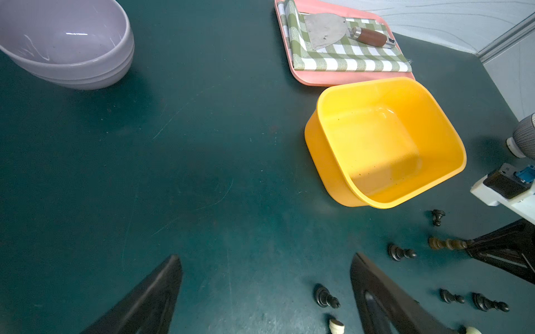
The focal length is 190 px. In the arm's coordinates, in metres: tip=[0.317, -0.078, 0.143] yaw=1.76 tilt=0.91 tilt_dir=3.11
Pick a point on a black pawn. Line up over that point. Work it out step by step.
Black pawn: pixel (398, 253)
Where the gripper would land: (233, 258)
Offset right in the picture ~ 0.227 m
Offset up in the picture ~ 0.005 m
Picture right, in the arm's axes = (cos(yaw), sin(yaw)) = (cos(1.76), sin(1.76)) = (-0.188, 0.982)
Picture up, in the arm's axes = (-sin(yaw), cos(yaw)) = (-0.982, -0.188)
Move = offset right * picture right + offset up * picture up = 0.227 * (-0.188, 0.982) + 0.005 * (-0.982, -0.188) = (-0.048, 0.222) m
New position = tip + move = (0.317, -0.078) + (-0.048, 0.222) = (0.269, 0.144) m
Distance to move = sqrt((-0.048)**2 + 0.222**2) = 0.227 m
Lined up before the move (within 0.02 m)? 0.227 >= 0.02, so no
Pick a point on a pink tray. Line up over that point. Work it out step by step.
Pink tray: pixel (311, 78)
Where the gripper would land: (233, 258)
Offset right in the picture ~ 0.117 m
Offset up in the picture ~ 0.271 m
Picture right, in the arm's axes = (cos(yaw), sin(yaw)) = (cos(1.76), sin(1.76)) = (-0.188, 0.982)
Picture up, in the arm's axes = (-sin(yaw), cos(yaw)) = (-0.982, -0.188)
Move = offset right * picture right + offset up * picture up = 0.117 * (-0.188, 0.982) + 0.271 * (-0.982, -0.188) = (-0.288, 0.064) m
New position = tip + move = (0.317, -0.078) + (-0.288, 0.064) = (0.029, -0.014) m
Distance to move = sqrt((-0.288)**2 + 0.064**2) = 0.295 m
Lined up before the move (within 0.02 m)? 0.295 >= 0.02, so no
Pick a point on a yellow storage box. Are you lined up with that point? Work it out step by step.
Yellow storage box: pixel (385, 144)
Where the gripper would land: (233, 258)
Offset right in the picture ~ 0.258 m
Offset up in the picture ~ 0.172 m
Picture right, in the arm's axes = (cos(yaw), sin(yaw)) = (cos(1.76), sin(1.76)) = (-0.188, 0.982)
Picture up, in the arm's axes = (-sin(yaw), cos(yaw)) = (-0.982, -0.188)
Move = offset right * picture right + offset up * picture up = 0.258 * (-0.188, 0.982) + 0.172 * (-0.982, -0.188) = (-0.217, 0.221) m
New position = tip + move = (0.317, -0.078) + (-0.217, 0.221) = (0.100, 0.143) m
Distance to move = sqrt((-0.217)**2 + 0.221**2) = 0.310 m
Lined up (within 0.02 m)? 0.310 >= 0.02, so no
